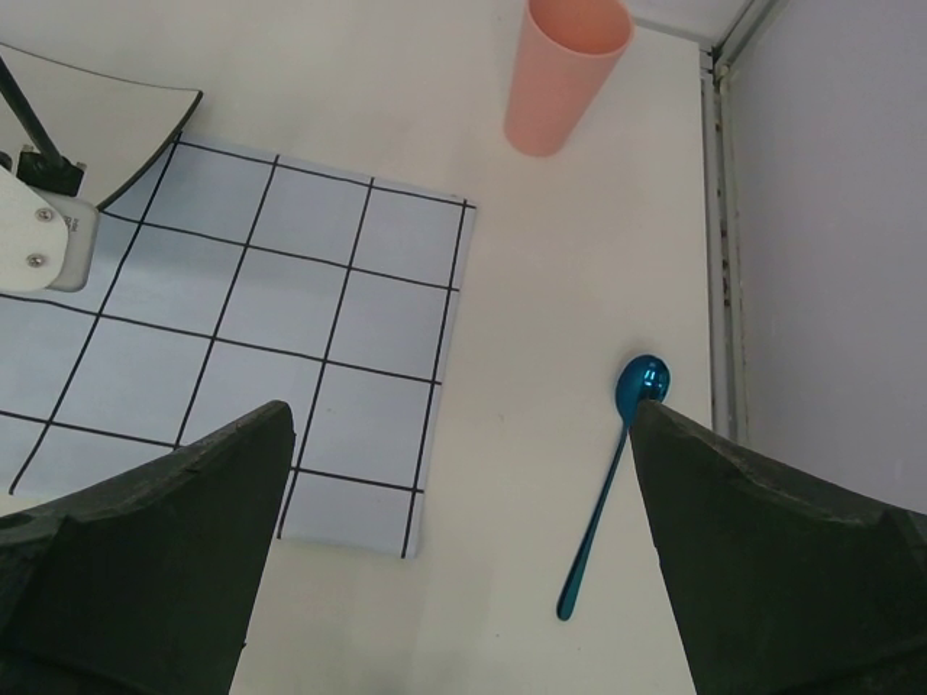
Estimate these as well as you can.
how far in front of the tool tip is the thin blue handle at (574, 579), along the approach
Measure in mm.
40 mm ahead.
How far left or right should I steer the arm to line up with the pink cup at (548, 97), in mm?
Estimate: 71 mm to the right.
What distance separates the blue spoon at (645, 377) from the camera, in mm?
The depth is 435 mm.
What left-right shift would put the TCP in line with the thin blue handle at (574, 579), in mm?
Just about 77 mm to the right.
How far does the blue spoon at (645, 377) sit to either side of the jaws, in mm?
Estimate: 139 mm to the right.
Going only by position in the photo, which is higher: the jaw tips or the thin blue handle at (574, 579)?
The jaw tips are higher in the photo.
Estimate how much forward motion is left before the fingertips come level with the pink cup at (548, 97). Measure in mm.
372 mm ahead.
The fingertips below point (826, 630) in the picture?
No.
